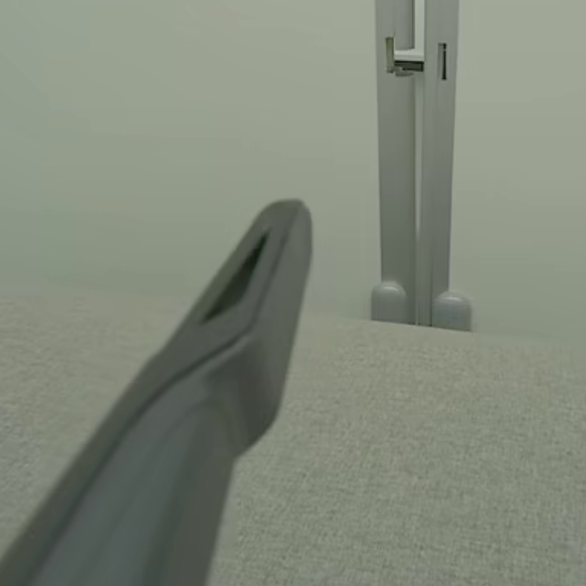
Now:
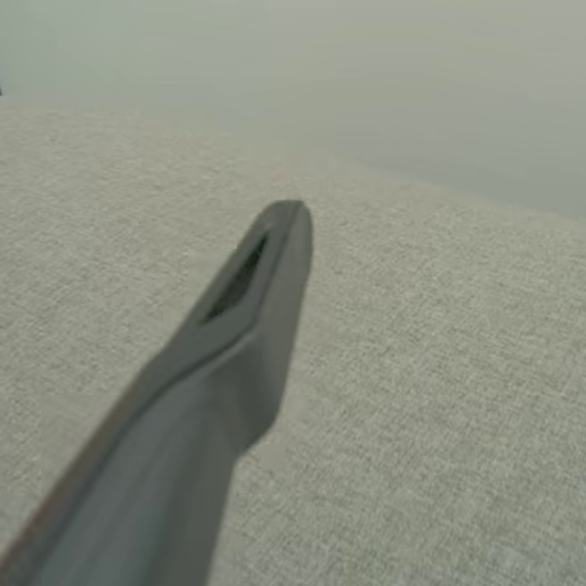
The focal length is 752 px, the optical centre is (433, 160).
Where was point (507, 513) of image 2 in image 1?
hidden
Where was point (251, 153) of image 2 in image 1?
out of view
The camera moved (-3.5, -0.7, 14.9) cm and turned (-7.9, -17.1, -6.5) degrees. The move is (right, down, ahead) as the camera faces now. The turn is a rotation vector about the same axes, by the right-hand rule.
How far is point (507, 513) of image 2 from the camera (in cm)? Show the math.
In image 1: hidden, so can't triangulate
Depth by eye ≈ 21.3 cm
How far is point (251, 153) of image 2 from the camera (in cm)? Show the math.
In image 1: out of view, so can't triangulate
Depth by eye ≈ 45.4 cm
